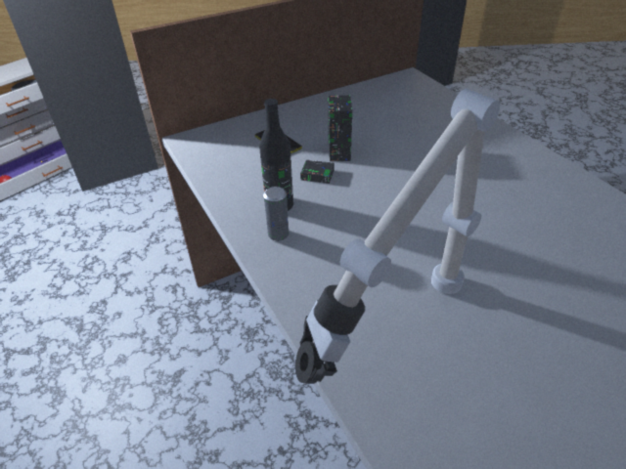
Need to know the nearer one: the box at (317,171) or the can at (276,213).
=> can
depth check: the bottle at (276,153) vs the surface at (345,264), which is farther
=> bottle at (276,153)
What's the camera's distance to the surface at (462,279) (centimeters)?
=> 109.6
